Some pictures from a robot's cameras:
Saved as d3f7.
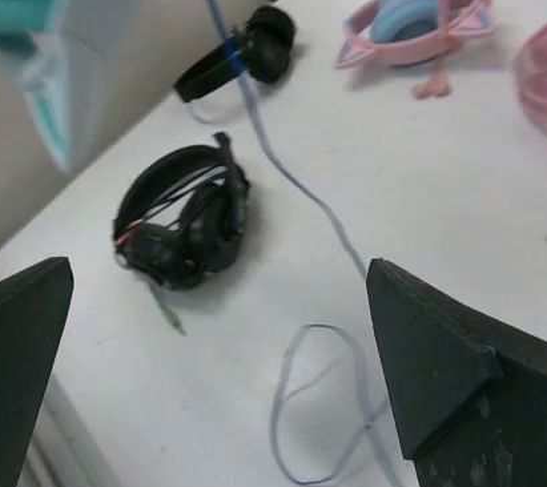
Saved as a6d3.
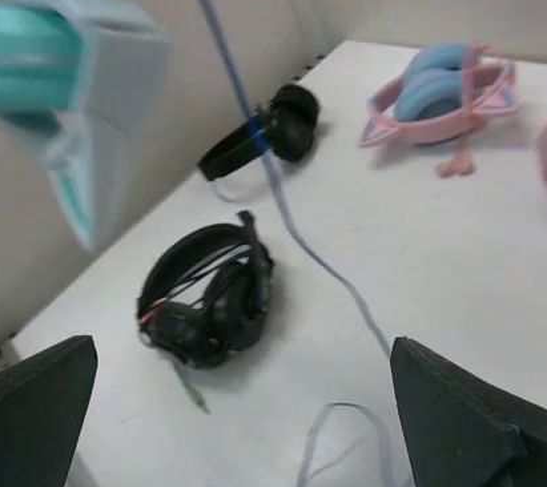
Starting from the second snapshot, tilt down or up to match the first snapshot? down
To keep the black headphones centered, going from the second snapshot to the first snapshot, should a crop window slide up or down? up
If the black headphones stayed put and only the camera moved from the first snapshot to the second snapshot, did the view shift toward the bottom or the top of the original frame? the top
